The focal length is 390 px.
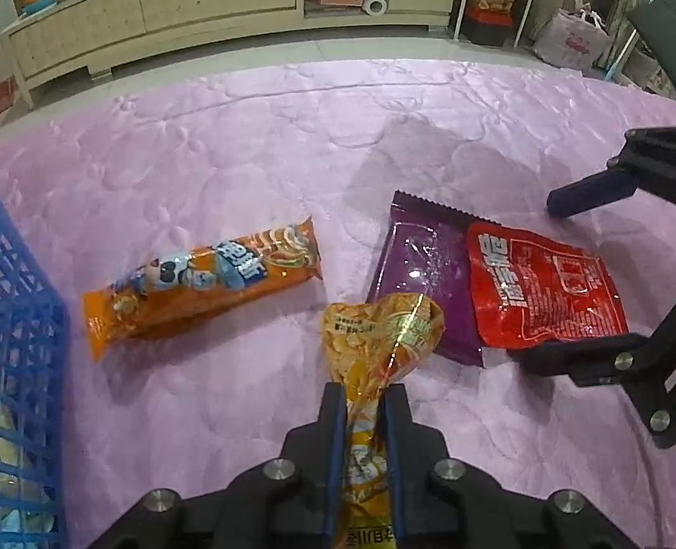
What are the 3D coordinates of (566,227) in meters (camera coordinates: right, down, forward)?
(0.134, -0.029, 0.201)

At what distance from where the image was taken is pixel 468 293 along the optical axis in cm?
16.3

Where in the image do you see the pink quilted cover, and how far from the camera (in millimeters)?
[229,152], 225 millimeters

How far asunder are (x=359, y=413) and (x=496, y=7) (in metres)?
1.66

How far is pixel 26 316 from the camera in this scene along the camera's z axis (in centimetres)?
12.1

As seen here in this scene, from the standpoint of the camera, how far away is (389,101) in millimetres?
259

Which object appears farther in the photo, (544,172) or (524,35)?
(524,35)

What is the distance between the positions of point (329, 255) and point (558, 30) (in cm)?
165.5

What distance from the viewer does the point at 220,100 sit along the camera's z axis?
0.849 ft

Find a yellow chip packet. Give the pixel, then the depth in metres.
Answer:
[385, 339], 0.125 metres

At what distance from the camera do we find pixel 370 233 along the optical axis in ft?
0.63

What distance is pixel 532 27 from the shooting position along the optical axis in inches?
49.97

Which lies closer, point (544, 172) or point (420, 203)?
point (420, 203)

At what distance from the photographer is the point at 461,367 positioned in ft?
0.50

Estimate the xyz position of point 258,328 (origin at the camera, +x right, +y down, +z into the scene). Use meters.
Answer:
(-0.034, 0.022, 0.161)

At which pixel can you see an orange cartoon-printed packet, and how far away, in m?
(204,285), 0.147 m

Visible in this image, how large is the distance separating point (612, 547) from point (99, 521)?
168mm

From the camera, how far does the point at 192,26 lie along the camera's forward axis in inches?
43.10

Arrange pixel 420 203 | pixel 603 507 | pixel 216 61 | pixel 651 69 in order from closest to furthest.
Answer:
pixel 603 507, pixel 420 203, pixel 216 61, pixel 651 69

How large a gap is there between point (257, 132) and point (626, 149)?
0.726 ft
